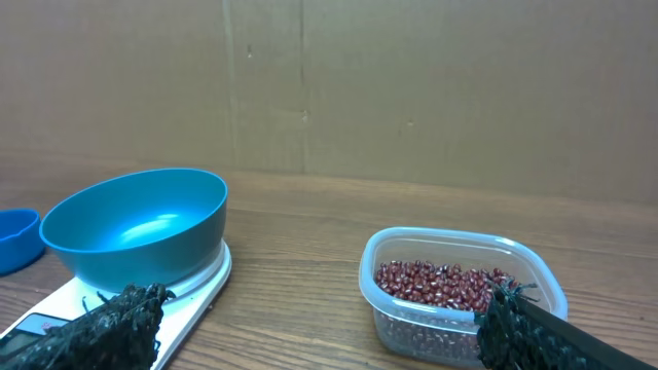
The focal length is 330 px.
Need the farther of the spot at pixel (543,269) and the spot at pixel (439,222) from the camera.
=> the spot at pixel (439,222)
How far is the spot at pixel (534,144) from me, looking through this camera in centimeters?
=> 55.4 centimeters
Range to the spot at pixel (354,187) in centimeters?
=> 60.7 centimeters
